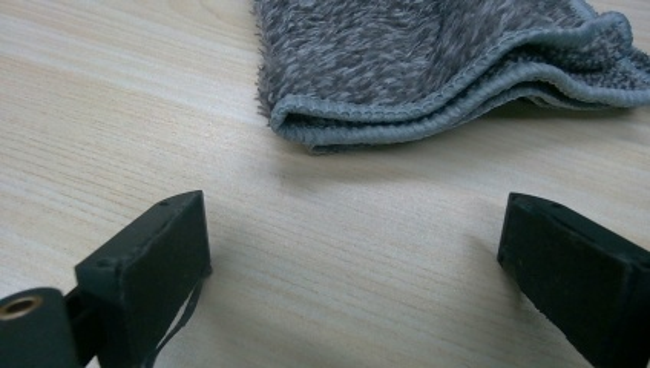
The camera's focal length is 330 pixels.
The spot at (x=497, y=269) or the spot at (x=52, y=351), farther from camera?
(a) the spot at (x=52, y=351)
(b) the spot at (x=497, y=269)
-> b
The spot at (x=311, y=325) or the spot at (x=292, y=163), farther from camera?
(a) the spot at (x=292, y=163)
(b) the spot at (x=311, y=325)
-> a
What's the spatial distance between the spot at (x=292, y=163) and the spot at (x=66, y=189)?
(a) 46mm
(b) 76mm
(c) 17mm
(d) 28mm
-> b
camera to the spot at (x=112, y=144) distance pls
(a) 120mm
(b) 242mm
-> a
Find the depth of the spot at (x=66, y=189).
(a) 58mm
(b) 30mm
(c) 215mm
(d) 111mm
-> d
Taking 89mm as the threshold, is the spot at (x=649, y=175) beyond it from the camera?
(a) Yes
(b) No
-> a
